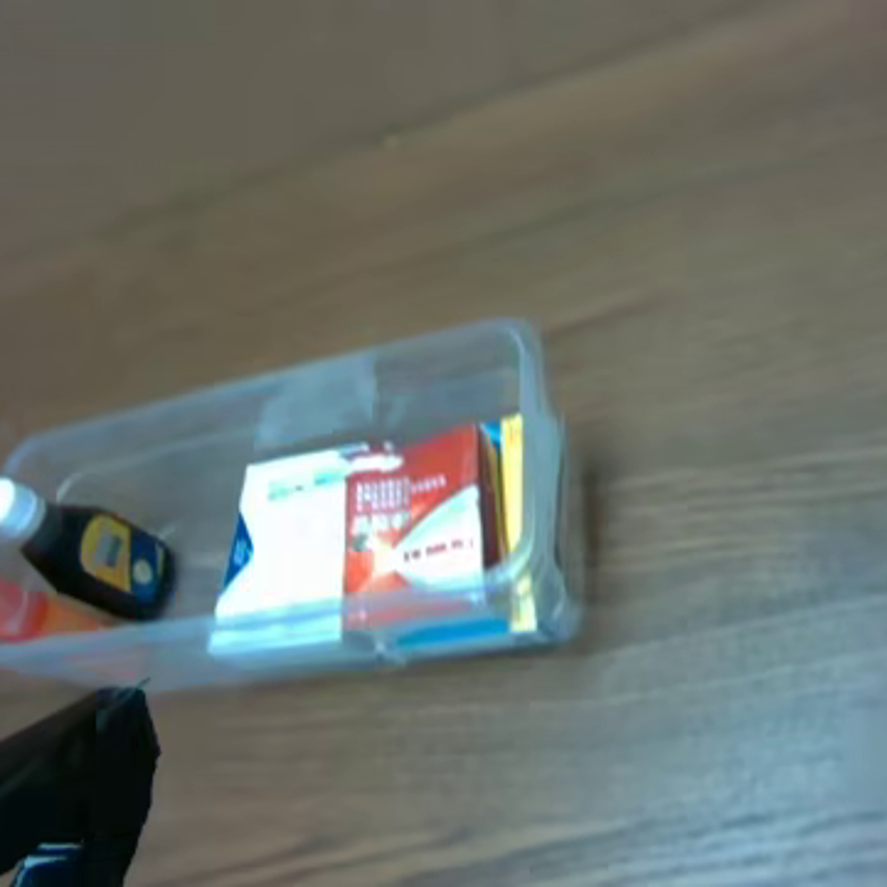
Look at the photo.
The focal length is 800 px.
Q1. What's the straight-line gap from fingertip to the container at x=149, y=464 in cm? Tell me briefly.
A1. Around 42.7 cm to the container at x=149, y=464.

